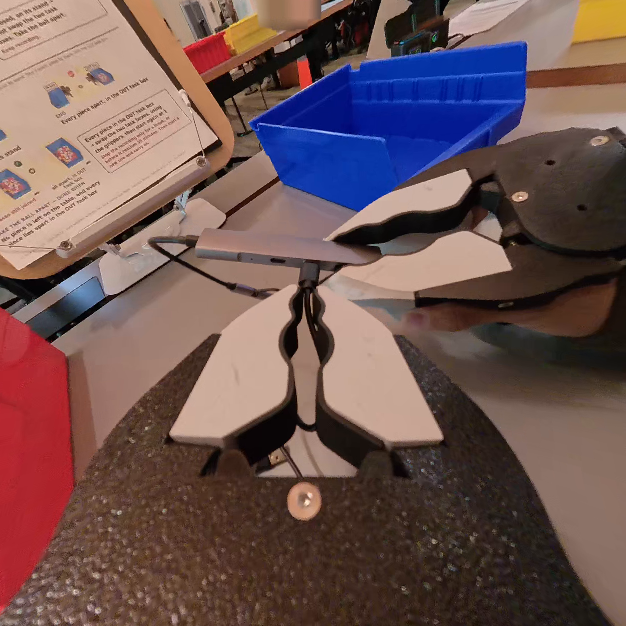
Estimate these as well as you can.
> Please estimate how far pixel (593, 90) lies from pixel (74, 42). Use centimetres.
Around 65.7 centimetres, point to point.
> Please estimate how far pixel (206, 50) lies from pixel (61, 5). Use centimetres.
Around 147.2 centimetres, point to point.
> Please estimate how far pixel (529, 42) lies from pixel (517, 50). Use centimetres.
Around 36.9 centimetres, point to point.
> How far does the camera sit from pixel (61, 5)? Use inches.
Depth: 11.7 inches.
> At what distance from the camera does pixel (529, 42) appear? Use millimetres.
Its depth is about 524 millimetres.
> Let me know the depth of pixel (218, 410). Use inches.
2.7 inches from the camera.
